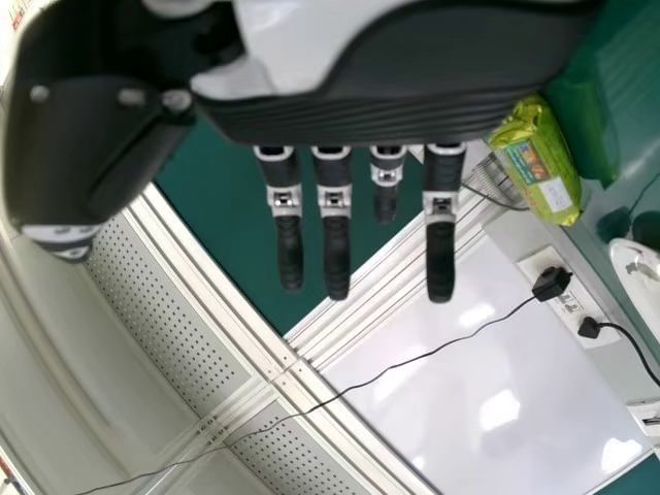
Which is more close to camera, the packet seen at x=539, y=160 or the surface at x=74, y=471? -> The packet seen at x=539, y=160
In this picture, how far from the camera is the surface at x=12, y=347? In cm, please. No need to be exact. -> 60 cm
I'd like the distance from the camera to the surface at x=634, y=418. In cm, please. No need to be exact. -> 64 cm
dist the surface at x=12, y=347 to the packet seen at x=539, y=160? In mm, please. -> 941 mm
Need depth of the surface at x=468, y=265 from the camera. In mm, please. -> 698 mm
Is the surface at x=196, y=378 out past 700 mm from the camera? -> Yes
